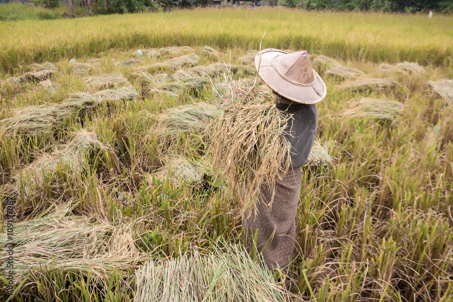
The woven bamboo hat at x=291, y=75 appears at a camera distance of 6.0ft.
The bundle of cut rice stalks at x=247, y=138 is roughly 1.4ft across.
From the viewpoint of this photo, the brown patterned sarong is 6.8ft away.
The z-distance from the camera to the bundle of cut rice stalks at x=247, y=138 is 5.9ft.
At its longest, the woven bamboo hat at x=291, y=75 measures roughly 1.6ft.
